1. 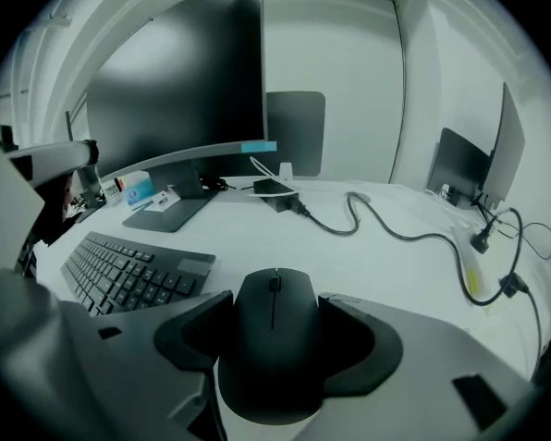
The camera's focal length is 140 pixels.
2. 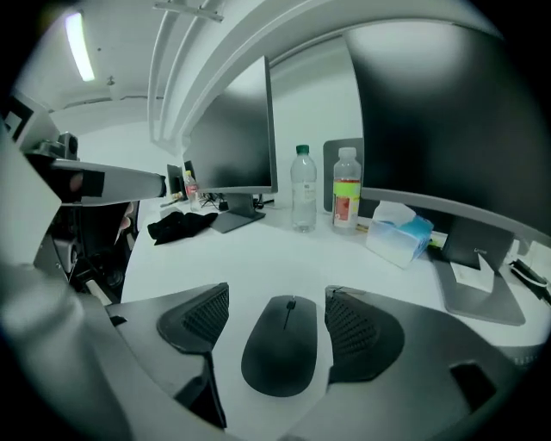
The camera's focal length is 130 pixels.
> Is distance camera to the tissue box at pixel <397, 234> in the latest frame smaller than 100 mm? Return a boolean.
false
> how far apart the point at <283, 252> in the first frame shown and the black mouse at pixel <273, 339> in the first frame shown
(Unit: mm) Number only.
110
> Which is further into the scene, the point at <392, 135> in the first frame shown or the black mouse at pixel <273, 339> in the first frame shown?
point at <392, 135> in the first frame shown
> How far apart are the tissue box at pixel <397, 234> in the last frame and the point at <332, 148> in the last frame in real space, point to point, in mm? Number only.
295
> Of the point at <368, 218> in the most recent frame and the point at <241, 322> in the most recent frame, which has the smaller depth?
point at <241, 322> in the most recent frame
